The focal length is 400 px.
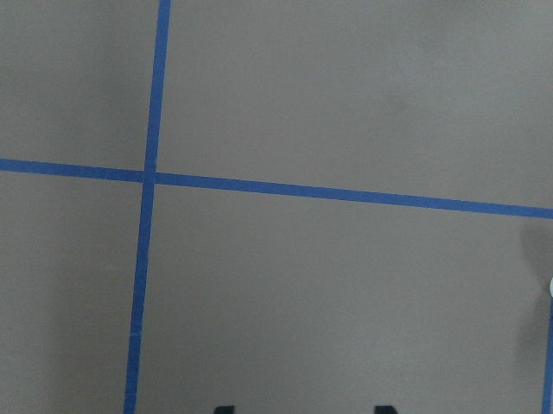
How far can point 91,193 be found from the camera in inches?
13.67

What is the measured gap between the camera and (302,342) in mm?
370

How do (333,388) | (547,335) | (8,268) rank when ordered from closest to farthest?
1. (8,268)
2. (333,388)
3. (547,335)

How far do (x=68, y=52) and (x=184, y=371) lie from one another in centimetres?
29.7

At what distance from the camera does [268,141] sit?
365 mm

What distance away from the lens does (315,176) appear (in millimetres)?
370

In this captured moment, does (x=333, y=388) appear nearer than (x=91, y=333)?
No

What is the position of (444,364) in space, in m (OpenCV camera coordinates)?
(0.162, 0.151, 0.387)

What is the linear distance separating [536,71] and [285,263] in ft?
1.028

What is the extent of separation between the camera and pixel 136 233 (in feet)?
1.155

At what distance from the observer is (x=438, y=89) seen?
38.4 centimetres

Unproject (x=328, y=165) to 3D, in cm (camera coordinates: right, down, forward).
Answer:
(4.9, -4.0, 37.2)

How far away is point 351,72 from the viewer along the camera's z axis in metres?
0.374

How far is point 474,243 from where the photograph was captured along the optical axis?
390mm

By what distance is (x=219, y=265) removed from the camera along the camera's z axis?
1.183 feet

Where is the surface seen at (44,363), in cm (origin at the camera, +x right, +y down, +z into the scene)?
(-20.0, 13.4, 34.4)

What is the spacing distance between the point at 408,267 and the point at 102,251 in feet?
0.916

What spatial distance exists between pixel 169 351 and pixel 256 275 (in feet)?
0.332

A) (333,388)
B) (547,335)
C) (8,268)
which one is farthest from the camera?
(547,335)

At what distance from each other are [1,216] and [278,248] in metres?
0.239

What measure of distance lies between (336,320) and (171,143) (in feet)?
0.724

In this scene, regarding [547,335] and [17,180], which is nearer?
[17,180]

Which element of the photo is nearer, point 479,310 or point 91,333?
point 91,333
